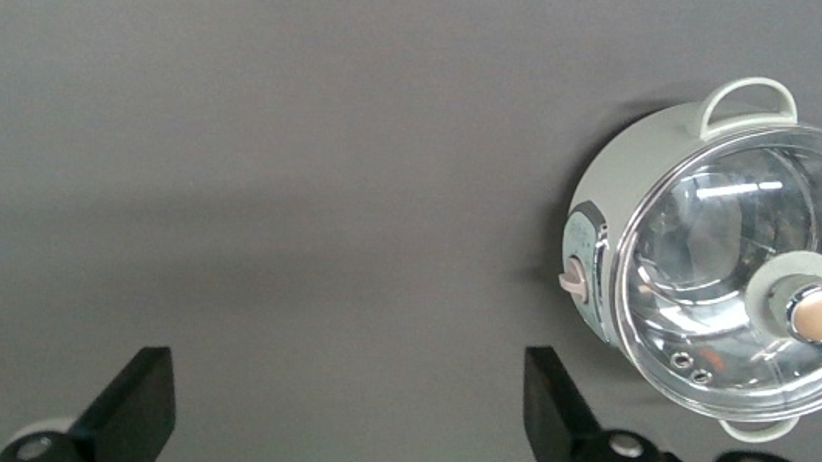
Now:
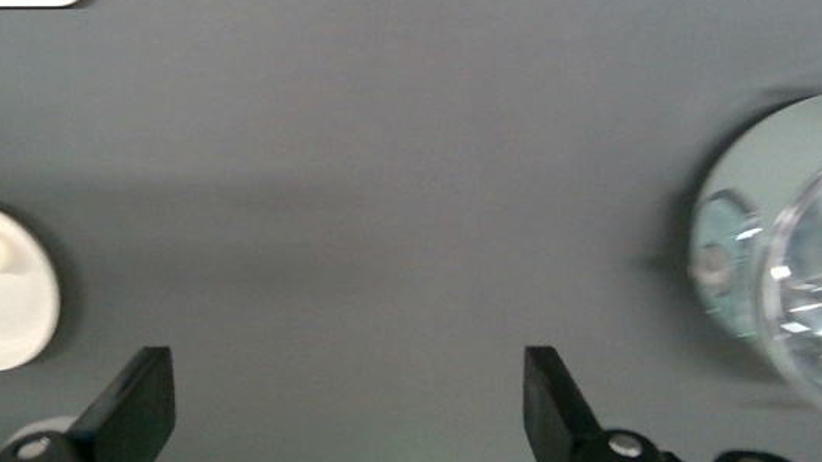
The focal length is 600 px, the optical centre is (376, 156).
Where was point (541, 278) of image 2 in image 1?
[426, 295]
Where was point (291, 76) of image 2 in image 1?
[164, 107]
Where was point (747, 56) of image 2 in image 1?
[602, 72]
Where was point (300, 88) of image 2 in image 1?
[175, 119]
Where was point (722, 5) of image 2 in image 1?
[576, 25]
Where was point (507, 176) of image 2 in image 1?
[386, 197]
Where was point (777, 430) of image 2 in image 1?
[658, 424]
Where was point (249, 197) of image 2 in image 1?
[131, 230]
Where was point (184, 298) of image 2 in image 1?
[71, 336]
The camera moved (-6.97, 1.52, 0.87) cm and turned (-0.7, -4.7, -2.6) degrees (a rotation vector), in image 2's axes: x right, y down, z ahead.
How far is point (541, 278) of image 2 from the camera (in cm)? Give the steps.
Match in image 1: (426, 295)
Lens distortion: small
Without the rotation = (426, 295) rotated by (0.7, 4.7, 2.6) degrees = (470, 292)
Shift in x = 470 - 541 = -71 px
Pixels from centre = 470 - 376 = 94 px
Depth = (focal length * move right - pixels from centre * move ahead) / shift = (600 * (-6.97) - 94 * 0.87) / (-71) = (-4182 - 81.78) / (-71) = -4263.78 / (-71) = 60.1 cm
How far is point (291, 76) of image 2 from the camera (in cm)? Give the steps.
Match in image 1: (164, 107)
Lens distortion: small
Without the rotation = (164, 107) rotated by (0.7, 4.7, 2.6) degrees = (220, 93)
Shift in x = 220 - 291 = -71 px
Pixels from centre = 220 - 376 = -156 px
Depth = (focal length * move right - pixels from centre * move ahead) / shift = (600 * (-6.97) - (-156) * 0.87) / (-71) = (-4182 - (-135.72)) / (-71) = -4046.28 / (-71) = 57.0 cm
